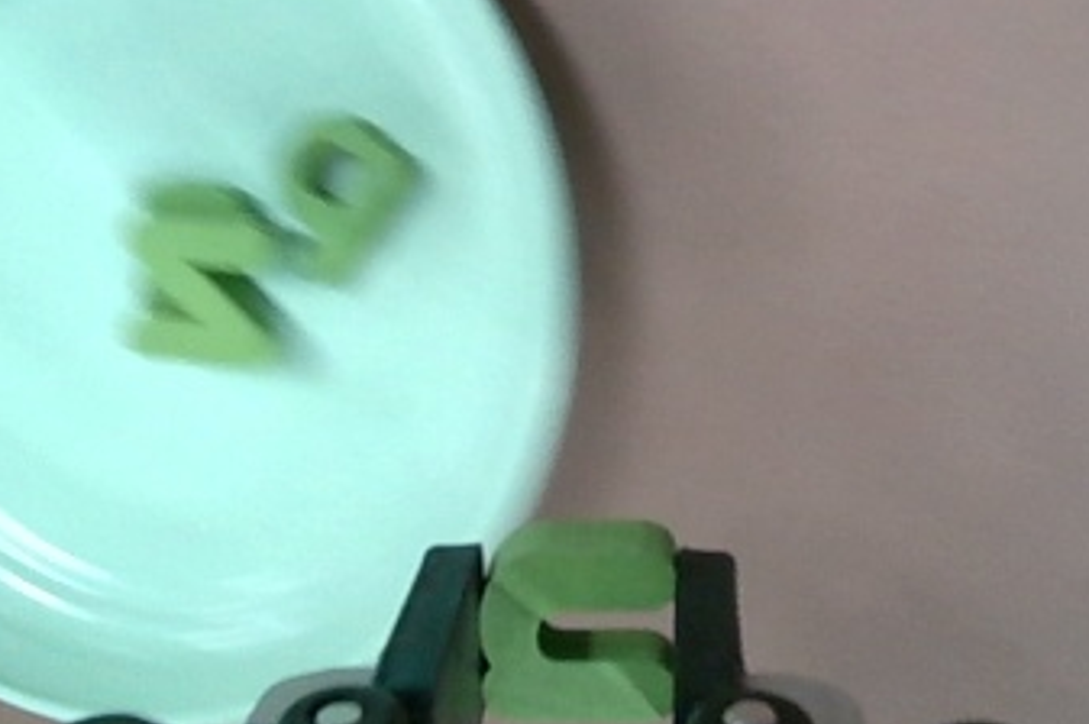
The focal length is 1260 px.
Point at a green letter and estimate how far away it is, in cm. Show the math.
Pixel: (560, 567)
Edge pixels: (578, 521), (578, 719)
Apparent size = 719 − 521 = 198 px
Real size ≈ 2.4 cm
Distance = focal length × real size ÷ apparent size = 1260 × 2.4 ÷ 198 = 15.3 cm
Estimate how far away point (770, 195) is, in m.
0.244
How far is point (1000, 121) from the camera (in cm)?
23.4
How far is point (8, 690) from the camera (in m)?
0.265
